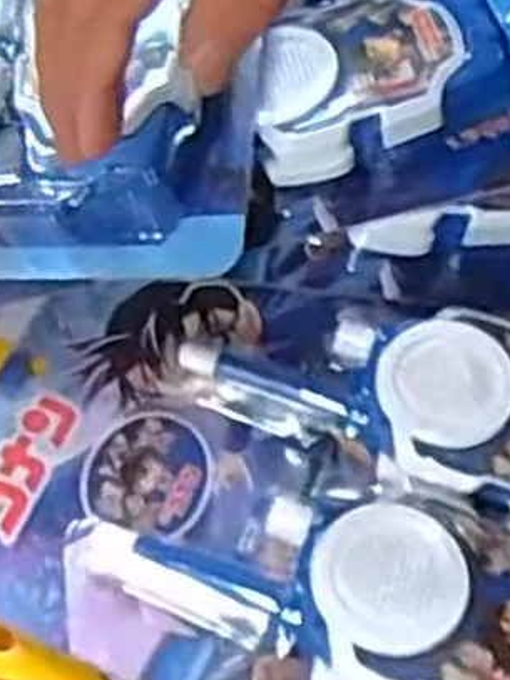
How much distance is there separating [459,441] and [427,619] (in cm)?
5.9

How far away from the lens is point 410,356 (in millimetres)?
399

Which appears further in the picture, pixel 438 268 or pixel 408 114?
pixel 438 268

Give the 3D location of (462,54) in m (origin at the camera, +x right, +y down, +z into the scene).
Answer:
(0.073, -0.100, 0.401)

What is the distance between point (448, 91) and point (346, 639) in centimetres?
18.5

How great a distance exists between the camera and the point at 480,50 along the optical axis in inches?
15.82

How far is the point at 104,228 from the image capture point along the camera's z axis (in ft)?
1.288

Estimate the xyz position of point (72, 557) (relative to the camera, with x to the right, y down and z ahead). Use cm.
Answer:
(-5.9, 6.9, 38.3)

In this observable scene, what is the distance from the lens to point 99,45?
0.944 ft

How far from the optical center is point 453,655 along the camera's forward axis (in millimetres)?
346

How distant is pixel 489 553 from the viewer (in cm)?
36.4

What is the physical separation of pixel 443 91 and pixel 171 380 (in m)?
0.142

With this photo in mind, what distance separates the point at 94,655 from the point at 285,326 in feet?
0.457

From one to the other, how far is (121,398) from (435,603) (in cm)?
13.2

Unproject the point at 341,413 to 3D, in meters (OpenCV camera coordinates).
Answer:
(0.029, 0.024, 0.400)

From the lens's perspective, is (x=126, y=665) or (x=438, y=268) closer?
(x=126, y=665)

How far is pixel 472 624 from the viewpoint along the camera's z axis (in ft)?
1.150

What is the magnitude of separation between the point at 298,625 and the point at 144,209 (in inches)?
5.51

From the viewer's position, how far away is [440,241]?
17.25 inches

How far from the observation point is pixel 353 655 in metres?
0.347
